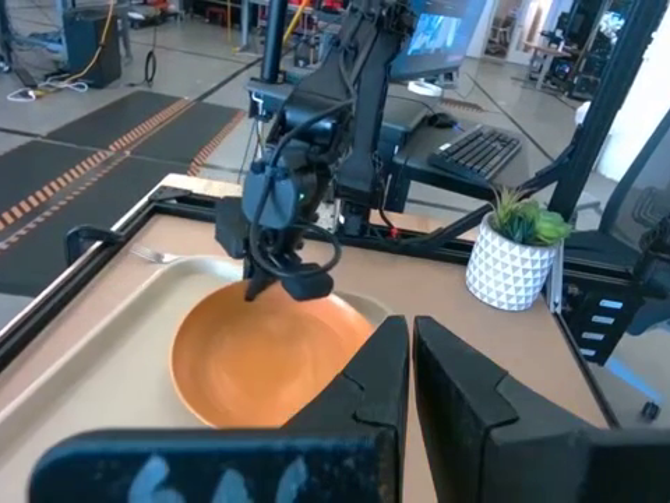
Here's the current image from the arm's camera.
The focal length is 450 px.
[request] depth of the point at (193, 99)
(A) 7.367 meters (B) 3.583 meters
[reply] B
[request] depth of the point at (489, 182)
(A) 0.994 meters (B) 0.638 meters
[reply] A
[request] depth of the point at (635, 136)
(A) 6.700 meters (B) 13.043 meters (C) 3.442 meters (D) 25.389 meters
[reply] C
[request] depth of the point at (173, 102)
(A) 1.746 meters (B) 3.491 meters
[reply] B
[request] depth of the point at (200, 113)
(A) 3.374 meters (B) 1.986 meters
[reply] A
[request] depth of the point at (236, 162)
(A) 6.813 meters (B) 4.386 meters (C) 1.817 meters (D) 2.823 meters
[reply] D
